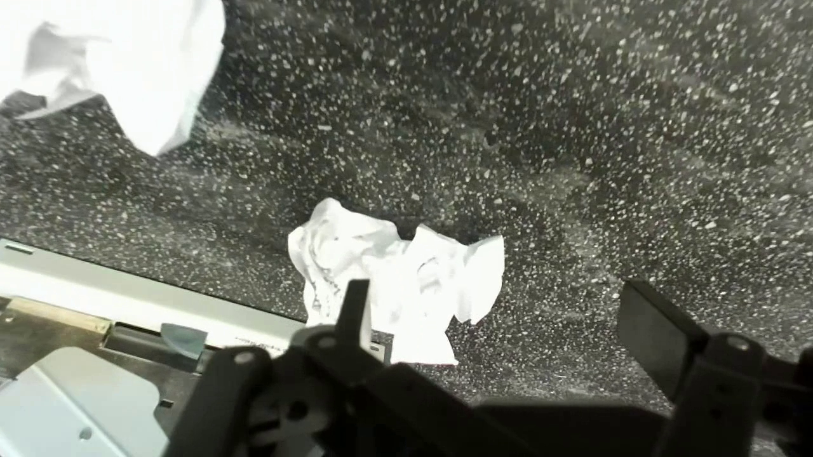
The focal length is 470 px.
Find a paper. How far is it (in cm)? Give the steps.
Location: (436, 277)
Edge pixels: (294, 265), (490, 308)
Apparent span = √((490 - 294)² + (308 - 265)²) = 201 px
Actual span ≈ 12.9 cm
Depth = focal length · actual span / apparent span = 470 · 12.9 / 201 = 30.2 cm
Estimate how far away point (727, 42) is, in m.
0.20
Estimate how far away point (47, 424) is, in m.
0.26
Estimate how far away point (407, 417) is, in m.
0.08
